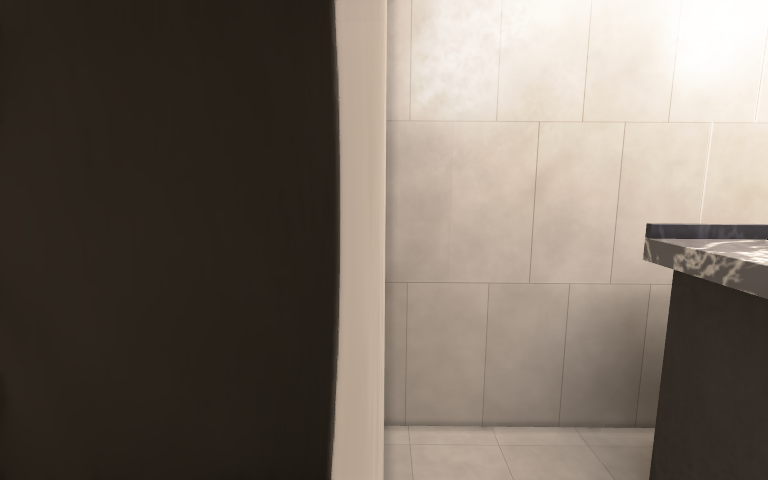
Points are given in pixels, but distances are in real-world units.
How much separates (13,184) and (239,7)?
0.22 metres

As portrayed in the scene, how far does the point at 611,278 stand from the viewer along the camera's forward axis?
1.59 m

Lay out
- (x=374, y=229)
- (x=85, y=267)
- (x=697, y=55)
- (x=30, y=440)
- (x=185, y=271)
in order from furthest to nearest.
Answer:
1. (x=697, y=55)
2. (x=185, y=271)
3. (x=85, y=267)
4. (x=30, y=440)
5. (x=374, y=229)

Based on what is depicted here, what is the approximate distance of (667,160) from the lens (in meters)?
1.52

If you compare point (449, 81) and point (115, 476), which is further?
point (449, 81)

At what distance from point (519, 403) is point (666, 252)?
0.86m

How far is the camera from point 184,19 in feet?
0.67

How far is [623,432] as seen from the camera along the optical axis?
165.3 cm

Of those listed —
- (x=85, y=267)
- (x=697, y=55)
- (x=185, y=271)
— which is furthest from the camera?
(x=697, y=55)

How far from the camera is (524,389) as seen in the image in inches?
65.37

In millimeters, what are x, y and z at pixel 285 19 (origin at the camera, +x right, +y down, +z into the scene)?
(-99, -221, 403)

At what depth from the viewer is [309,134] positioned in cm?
53.3

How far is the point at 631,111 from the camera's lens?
149.2 centimetres

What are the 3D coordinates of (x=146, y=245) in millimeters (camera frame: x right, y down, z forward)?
(-101, 2, 172)

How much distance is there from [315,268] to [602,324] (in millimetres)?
1451

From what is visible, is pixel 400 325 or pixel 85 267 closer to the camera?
pixel 85 267

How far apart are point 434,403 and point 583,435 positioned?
2.005 ft

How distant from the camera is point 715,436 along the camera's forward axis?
1055 millimetres

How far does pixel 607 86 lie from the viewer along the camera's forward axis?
1.48 meters

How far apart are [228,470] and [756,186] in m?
2.01

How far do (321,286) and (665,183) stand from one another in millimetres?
1498

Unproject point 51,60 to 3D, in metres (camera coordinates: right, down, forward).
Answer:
(-0.101, -0.055, 0.123)
